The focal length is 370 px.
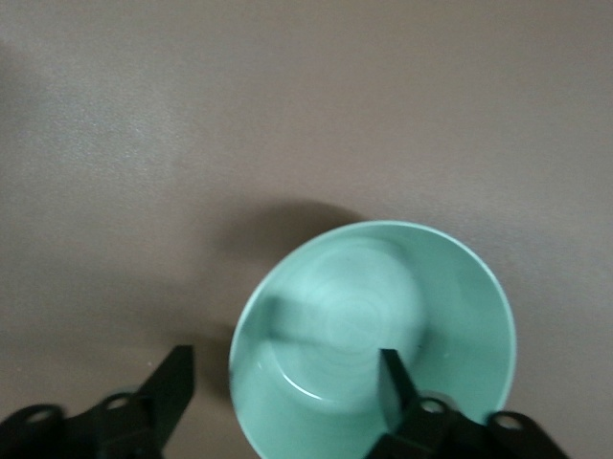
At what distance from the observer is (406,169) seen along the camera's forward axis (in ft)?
0.614

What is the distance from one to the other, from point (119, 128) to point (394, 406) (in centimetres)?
16.0

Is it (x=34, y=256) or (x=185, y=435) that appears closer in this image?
(x=34, y=256)

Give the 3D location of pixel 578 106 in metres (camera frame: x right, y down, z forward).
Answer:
(0.143, -0.068, 0.196)

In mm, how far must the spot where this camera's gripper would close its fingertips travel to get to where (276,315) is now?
30

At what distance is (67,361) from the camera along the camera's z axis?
0.175 m

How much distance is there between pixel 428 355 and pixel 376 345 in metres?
0.027

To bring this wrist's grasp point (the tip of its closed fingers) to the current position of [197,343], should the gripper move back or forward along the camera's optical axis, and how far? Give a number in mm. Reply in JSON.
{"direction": "forward", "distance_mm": 19}

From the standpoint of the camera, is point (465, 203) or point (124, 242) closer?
point (124, 242)

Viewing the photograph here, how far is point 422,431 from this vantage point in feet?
0.317

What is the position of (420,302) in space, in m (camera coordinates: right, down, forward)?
(0.058, 0.036, 0.193)

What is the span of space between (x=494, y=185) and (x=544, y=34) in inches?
3.15

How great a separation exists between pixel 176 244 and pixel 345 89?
0.358 ft

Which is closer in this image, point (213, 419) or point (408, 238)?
point (408, 238)

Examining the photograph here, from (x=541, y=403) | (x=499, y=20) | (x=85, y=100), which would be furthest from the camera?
(x=541, y=403)

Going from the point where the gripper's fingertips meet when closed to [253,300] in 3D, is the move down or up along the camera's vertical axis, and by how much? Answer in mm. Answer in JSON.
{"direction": "up", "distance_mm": 36}

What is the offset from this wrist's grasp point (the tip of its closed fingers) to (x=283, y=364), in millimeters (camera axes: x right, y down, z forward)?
(-3, 4, 24)

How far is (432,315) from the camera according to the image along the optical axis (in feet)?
0.631

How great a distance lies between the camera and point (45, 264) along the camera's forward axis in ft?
0.552

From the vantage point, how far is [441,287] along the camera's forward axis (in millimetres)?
183

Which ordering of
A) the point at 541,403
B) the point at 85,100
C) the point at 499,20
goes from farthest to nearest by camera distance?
1. the point at 541,403
2. the point at 499,20
3. the point at 85,100

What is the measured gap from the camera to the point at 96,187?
16.7 centimetres

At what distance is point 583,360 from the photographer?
0.714ft

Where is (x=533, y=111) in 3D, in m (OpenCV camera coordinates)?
(0.117, -0.064, 0.193)

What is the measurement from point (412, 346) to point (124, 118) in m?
0.180

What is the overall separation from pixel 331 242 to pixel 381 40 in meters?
0.100

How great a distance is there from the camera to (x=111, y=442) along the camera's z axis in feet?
0.280
